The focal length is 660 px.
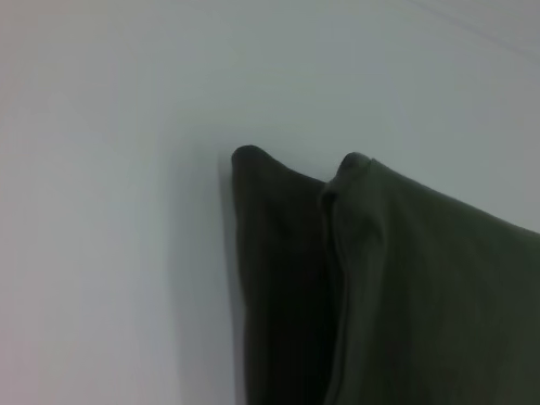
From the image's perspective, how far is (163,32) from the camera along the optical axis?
0.285m

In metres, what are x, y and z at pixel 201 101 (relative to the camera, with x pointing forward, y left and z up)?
(0.274, 0.029, 0.042)

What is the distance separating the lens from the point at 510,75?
426mm

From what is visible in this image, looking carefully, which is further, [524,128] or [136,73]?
[524,128]

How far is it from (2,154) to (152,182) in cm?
5.3

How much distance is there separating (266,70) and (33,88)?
111mm

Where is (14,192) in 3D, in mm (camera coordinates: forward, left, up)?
(221, 86, 3)

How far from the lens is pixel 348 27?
1.182 ft

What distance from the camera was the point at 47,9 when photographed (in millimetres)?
257

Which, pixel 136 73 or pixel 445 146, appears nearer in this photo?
pixel 136 73

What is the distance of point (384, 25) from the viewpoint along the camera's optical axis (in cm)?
38.0

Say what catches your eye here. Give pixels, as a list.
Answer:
- shirt (387,294)

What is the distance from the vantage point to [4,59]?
0.237 metres

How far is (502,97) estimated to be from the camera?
15.96 inches

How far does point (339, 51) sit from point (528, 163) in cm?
12.8

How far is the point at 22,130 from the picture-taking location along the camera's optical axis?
0.750ft

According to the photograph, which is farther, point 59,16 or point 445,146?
point 445,146

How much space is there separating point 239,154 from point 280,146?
2.5cm
